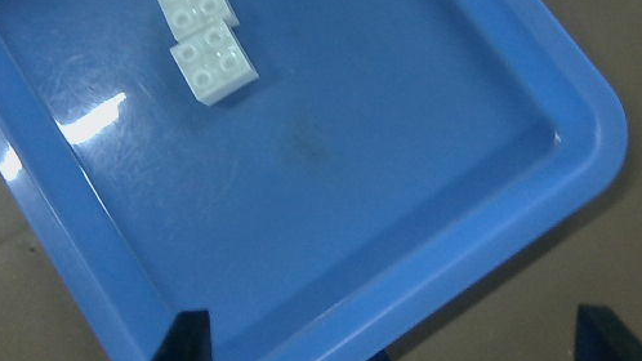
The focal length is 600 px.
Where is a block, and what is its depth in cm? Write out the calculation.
Location: (212, 61)
Endpoints: (195, 34), (230, 91)
Span in the image = √((230 − 195)² + (91 − 34)²) = 67 px
Real span ≈ 3.5 cm
Distance from the camera = focal length × real span ÷ span in the image = 600 × 3.5 ÷ 67 = 31.3 cm
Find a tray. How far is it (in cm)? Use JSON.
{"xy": [424, 124], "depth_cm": 31.4}
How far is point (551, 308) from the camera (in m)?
0.30
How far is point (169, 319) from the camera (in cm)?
30.9
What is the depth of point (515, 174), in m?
0.30
